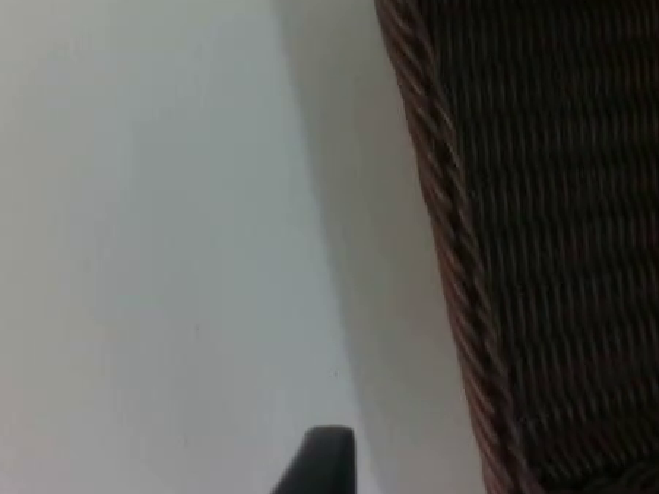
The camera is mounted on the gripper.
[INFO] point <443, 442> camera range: 34.8 cm.
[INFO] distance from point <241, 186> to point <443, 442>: 12.8 cm.
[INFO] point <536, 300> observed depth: 36.6 cm.
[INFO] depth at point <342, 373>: 34.7 cm.
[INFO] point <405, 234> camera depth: 36.9 cm.
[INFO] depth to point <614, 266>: 37.8 cm.
